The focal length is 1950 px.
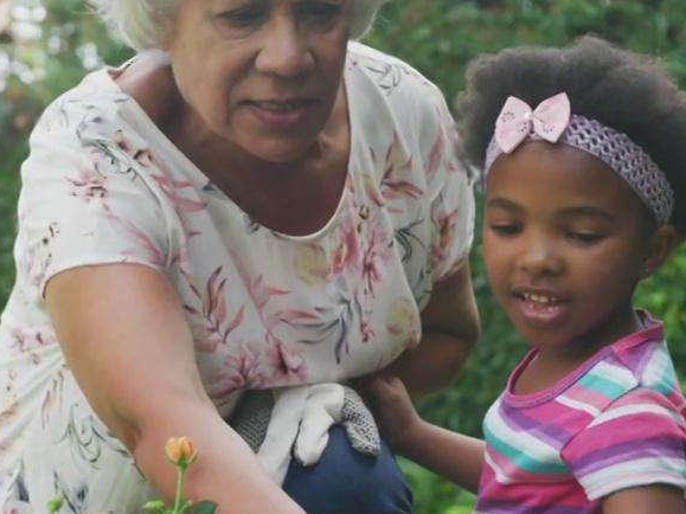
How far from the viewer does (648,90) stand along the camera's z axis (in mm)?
2922

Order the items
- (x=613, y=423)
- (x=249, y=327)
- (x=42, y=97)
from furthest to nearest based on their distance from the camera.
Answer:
(x=42, y=97) > (x=249, y=327) > (x=613, y=423)

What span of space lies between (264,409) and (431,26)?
10.6 ft

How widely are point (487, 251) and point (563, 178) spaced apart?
0.18m

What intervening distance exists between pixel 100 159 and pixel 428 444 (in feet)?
2.48

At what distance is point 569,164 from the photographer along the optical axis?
282 centimetres

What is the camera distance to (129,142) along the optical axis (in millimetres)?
3067

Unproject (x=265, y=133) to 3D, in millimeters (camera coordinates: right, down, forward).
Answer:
(-116, -188, 2996)

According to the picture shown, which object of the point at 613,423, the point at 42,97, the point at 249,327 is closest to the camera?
the point at 613,423

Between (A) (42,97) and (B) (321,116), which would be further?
(A) (42,97)

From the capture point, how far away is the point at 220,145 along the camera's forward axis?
3.18 m

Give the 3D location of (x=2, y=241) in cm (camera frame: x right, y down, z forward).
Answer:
(-117, -6, 691)

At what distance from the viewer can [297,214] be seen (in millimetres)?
3225

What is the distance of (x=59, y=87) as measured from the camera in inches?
270

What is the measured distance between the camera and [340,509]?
309 centimetres

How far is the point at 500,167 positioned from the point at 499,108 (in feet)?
0.54

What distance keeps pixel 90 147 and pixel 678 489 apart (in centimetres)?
105

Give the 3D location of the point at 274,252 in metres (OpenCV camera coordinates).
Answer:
(-0.11, -0.01, 3.18)

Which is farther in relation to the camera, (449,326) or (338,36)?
(449,326)

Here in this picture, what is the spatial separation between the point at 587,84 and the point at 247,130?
523mm

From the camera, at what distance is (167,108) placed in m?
3.21

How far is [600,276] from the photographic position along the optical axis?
2796 millimetres

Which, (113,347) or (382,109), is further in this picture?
(382,109)
